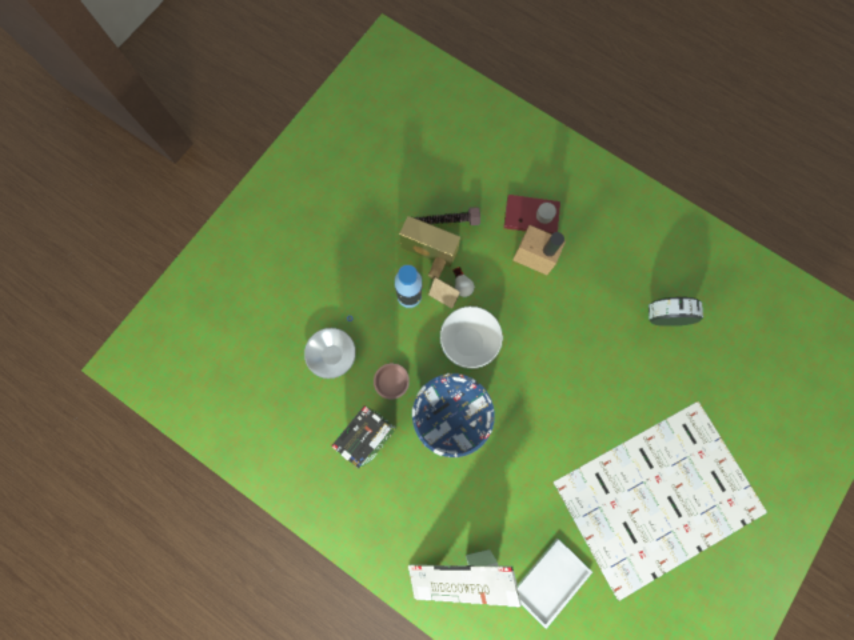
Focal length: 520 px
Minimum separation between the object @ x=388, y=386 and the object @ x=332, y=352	1.7 in
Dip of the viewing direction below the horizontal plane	78°
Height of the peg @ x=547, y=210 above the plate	0.8 in
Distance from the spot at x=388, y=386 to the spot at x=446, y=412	4.4 in
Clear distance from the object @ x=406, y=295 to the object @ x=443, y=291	0.5 in
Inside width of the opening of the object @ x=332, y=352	3.4 in
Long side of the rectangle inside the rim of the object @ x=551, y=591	4.3 in
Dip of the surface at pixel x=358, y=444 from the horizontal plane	0°
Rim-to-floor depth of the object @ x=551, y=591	0.3 in
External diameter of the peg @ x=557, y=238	0.9 in
